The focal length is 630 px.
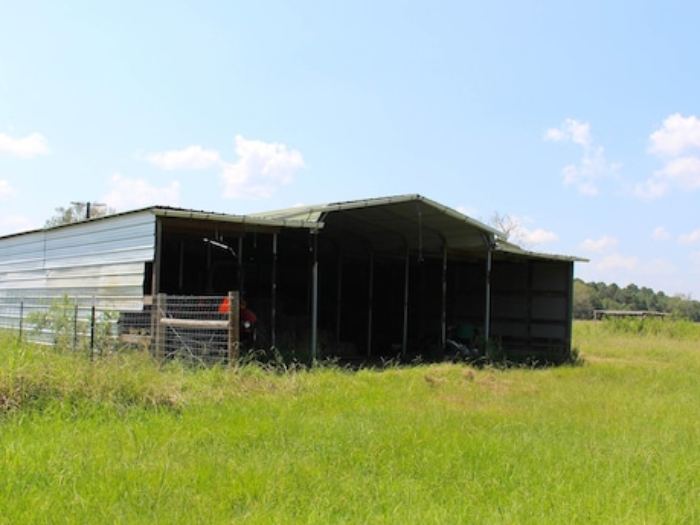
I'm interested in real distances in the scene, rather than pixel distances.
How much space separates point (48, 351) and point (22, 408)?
2328 millimetres

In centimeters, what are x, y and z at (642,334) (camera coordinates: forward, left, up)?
(2750, -1289, -319)

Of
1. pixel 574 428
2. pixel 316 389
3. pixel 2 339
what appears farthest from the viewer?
pixel 2 339

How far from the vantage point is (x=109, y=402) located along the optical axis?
6562mm

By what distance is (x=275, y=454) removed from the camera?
528 cm

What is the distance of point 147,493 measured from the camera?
417 cm

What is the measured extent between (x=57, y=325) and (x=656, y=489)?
9.92m

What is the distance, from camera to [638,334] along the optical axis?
1083 inches

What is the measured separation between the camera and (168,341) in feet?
32.4

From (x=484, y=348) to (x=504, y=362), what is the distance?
107 centimetres

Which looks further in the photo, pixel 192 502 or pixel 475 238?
pixel 475 238

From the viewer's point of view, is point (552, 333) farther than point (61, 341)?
Yes

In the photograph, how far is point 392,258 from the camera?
1895cm

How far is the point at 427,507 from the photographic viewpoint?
13.4ft

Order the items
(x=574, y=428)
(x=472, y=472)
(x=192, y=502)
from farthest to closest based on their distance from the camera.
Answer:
(x=574, y=428), (x=472, y=472), (x=192, y=502)

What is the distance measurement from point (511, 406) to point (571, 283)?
9.50 m

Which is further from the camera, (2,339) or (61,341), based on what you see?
(2,339)

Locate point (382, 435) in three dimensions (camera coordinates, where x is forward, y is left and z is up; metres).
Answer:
(6.03, -0.31, -1.66)

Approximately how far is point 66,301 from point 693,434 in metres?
9.70

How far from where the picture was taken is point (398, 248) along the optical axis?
681 inches

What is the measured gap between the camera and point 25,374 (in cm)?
644

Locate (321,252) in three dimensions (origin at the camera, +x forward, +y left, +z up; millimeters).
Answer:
(18611, 838, 281)

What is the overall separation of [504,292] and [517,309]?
712mm
